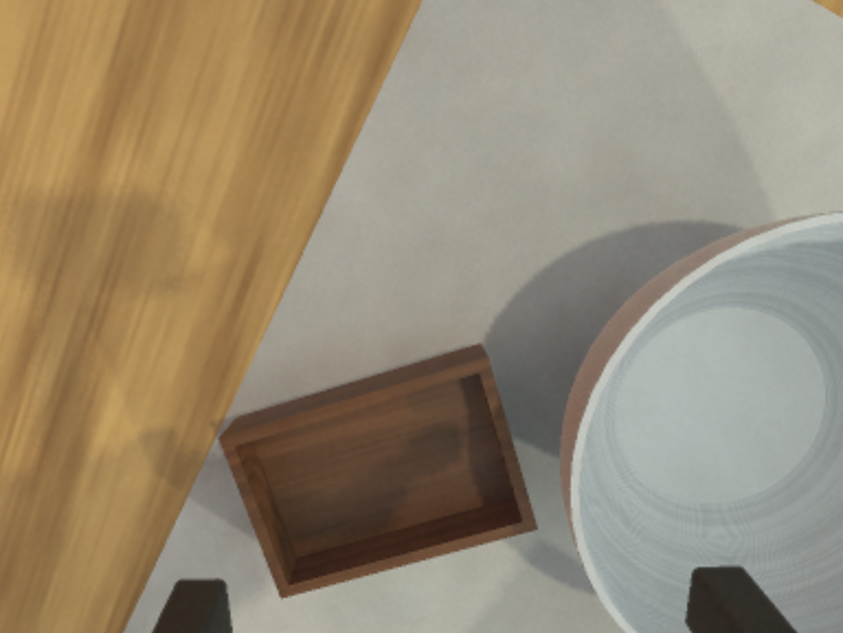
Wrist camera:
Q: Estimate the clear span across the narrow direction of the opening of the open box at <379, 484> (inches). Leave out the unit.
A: 2.1
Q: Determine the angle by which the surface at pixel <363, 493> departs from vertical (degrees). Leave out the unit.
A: 90
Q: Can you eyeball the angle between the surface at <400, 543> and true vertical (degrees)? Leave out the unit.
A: 1
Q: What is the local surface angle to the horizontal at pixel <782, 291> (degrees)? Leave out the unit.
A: 48
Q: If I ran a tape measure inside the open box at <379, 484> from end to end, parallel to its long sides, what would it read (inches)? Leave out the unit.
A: 3.4
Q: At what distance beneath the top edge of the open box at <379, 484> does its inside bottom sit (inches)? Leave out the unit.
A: 0.8
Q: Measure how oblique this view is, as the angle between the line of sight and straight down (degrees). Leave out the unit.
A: 8
